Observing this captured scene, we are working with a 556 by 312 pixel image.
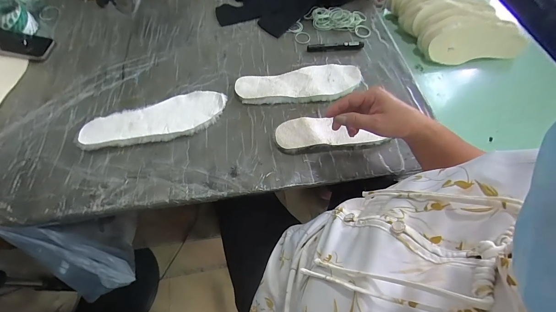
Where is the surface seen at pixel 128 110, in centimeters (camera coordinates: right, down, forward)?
(-31.1, -9.5, 54.2)

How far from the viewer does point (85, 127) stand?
1.692 feet

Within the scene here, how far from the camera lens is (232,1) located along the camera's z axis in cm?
74.6

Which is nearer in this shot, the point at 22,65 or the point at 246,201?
the point at 246,201

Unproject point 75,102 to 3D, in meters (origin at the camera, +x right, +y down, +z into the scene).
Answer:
(-0.443, -0.117, 0.572)

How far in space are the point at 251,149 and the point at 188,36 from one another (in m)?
0.375

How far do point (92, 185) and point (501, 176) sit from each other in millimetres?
586

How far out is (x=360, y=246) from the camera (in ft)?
0.810

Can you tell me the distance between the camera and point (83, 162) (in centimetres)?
49.5

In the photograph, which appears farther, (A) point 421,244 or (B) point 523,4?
(B) point 523,4

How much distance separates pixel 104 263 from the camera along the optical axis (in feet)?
1.761

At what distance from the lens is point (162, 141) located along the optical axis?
0.519 metres

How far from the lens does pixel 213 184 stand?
0.482 m

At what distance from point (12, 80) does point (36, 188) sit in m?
0.307

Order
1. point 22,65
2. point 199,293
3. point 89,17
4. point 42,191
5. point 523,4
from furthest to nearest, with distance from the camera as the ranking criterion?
point 523,4
point 199,293
point 89,17
point 22,65
point 42,191

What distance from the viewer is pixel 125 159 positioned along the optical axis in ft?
1.653

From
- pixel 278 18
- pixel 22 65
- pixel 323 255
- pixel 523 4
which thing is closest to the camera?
pixel 323 255

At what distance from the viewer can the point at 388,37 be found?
0.655 meters

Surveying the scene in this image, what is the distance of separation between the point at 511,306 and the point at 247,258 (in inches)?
17.26

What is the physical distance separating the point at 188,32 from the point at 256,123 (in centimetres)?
35.0

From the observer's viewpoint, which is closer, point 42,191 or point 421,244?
point 421,244

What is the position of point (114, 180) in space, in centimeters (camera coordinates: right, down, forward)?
(-29.9, 4.6, 47.8)

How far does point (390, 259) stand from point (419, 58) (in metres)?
0.692
